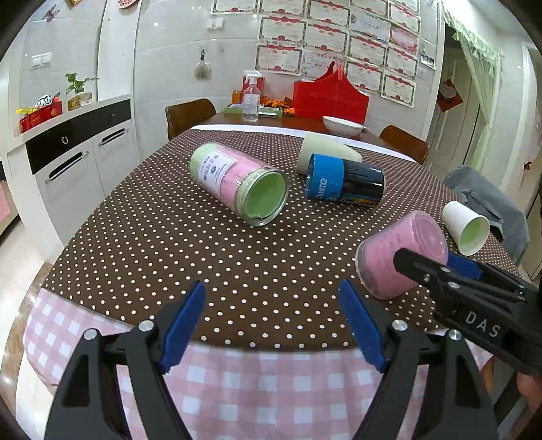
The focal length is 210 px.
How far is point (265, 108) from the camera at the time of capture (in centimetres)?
102.2

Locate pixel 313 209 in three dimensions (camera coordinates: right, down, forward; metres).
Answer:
(0.059, -0.015, 0.292)

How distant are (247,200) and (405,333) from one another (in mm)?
184

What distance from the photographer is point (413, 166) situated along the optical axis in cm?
58.7

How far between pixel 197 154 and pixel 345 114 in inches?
41.25

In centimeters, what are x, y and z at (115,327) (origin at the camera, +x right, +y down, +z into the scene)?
(-12.5, 8.5, 12.1)

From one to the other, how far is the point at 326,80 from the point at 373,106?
18.32 inches

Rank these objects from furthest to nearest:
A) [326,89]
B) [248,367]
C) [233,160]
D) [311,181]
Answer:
[326,89] → [311,181] → [233,160] → [248,367]

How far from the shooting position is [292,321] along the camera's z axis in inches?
5.95

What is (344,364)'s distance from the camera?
124 mm

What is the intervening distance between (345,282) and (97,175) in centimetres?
132.9

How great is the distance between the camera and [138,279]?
16.3 cm

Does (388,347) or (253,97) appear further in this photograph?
(253,97)

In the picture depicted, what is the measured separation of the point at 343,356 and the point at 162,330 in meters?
0.13

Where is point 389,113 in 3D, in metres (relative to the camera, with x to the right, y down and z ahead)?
(0.819, -0.749, 1.179)

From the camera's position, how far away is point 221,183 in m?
0.23

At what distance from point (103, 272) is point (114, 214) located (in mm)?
106

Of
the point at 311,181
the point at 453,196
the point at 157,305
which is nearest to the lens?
the point at 157,305

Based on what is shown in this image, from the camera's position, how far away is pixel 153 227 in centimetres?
22.3

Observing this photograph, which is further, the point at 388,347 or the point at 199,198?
the point at 199,198

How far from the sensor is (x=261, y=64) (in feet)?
3.38

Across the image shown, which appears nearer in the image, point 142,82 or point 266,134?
point 266,134

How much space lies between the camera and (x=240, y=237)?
22.8 cm
